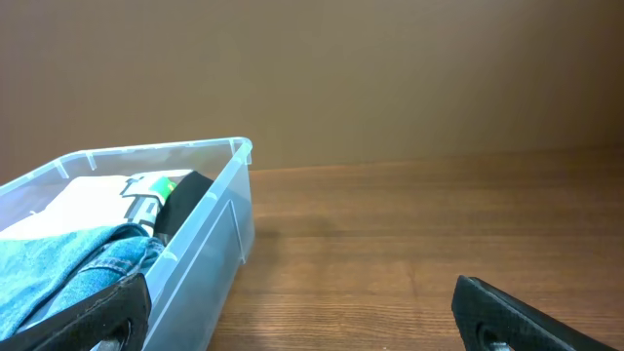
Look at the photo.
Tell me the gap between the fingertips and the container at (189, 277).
17.1cm
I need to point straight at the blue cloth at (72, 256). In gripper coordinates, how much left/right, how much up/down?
left: 17.4cm; down: 7.9cm
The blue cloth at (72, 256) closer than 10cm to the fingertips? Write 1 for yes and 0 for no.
0
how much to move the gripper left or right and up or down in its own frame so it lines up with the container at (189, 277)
left: 9.0cm; down: 9.6cm
